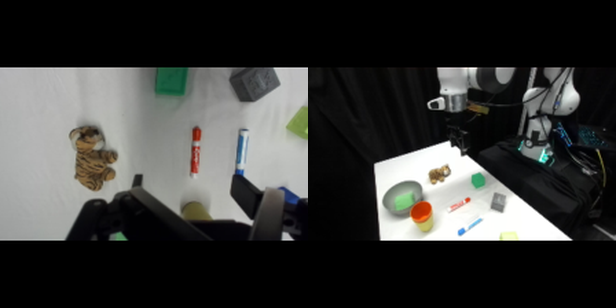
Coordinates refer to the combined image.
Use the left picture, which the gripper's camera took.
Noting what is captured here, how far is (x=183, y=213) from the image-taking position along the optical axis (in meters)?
0.44

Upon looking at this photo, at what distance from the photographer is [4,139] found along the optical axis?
38.9 centimetres

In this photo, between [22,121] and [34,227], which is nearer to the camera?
[22,121]

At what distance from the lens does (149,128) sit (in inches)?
15.34

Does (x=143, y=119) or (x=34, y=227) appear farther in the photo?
(x=34, y=227)

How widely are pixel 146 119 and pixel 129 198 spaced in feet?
0.98

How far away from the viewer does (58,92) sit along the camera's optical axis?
361 millimetres

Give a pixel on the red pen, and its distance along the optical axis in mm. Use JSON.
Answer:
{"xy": [196, 150], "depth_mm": 400}

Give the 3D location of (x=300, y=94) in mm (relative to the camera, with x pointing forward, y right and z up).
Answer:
(376, 330, 141)

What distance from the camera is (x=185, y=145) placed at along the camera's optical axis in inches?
15.94

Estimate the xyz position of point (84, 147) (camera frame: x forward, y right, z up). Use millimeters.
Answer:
(351, -148, 18)

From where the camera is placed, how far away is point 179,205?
458 mm

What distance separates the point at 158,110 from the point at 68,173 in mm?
276

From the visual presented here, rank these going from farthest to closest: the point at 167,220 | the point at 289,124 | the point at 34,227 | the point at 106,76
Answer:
1. the point at 34,227
2. the point at 289,124
3. the point at 106,76
4. the point at 167,220

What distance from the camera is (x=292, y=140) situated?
40.9 centimetres

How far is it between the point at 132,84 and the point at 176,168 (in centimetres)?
22.3

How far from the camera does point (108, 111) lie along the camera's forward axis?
1.233 ft

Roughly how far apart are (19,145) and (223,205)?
54.1cm

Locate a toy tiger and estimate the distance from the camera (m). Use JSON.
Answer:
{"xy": [91, 158], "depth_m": 0.354}
